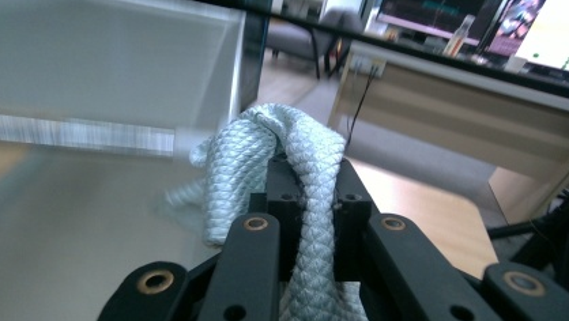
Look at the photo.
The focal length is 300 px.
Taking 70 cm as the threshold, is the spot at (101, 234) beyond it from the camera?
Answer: no
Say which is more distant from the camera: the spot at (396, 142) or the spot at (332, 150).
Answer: the spot at (396, 142)
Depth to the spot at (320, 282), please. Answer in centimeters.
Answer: 8 cm
